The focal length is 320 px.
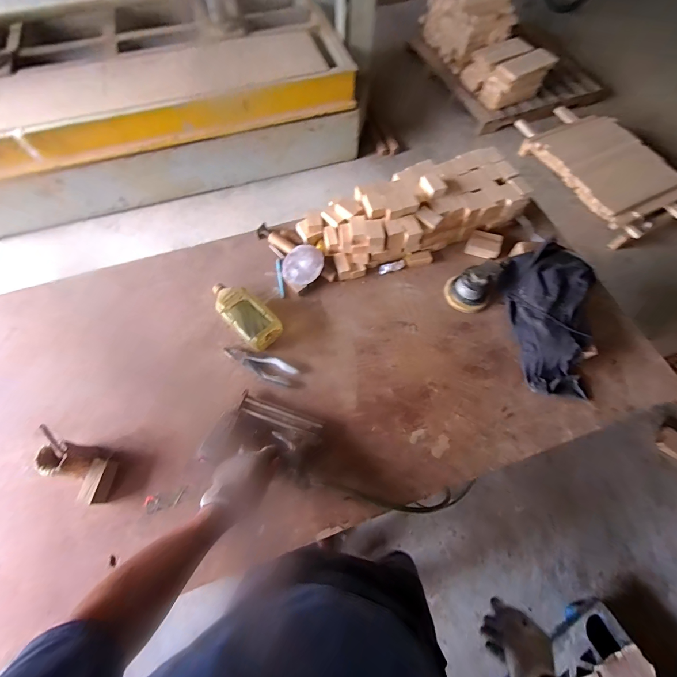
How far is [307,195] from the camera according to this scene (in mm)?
1916

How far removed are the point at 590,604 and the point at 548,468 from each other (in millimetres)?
422

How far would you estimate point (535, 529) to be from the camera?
1.24 metres

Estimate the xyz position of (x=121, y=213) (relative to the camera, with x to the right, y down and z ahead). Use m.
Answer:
(-1.245, -0.716, 1.842)

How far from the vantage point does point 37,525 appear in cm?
65.0

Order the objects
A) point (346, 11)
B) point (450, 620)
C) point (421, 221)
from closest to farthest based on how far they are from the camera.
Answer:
point (421, 221) → point (450, 620) → point (346, 11)

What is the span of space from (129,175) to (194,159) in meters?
0.34

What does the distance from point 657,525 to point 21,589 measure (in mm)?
1989

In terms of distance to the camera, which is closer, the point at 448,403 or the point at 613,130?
the point at 448,403

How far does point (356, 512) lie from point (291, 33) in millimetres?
2274

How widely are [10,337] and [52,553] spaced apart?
0.54 m

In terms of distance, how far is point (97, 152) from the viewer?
1610 millimetres

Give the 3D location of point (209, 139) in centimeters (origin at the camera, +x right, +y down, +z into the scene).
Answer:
(-69.1, -106.8, 172.1)

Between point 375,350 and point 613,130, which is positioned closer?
point 375,350

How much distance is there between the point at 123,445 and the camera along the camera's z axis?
0.71 m

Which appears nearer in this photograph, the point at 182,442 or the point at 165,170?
the point at 182,442

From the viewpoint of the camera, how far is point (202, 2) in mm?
1673

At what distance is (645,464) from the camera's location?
1325 millimetres

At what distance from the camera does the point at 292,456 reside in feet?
2.09

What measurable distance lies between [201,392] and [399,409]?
46.9cm

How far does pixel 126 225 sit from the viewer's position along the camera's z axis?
1878 millimetres

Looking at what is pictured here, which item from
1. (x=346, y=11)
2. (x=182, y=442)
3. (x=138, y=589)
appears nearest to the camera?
(x=138, y=589)

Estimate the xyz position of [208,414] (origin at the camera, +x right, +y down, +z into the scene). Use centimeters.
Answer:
(-30.0, 17.6, 73.8)
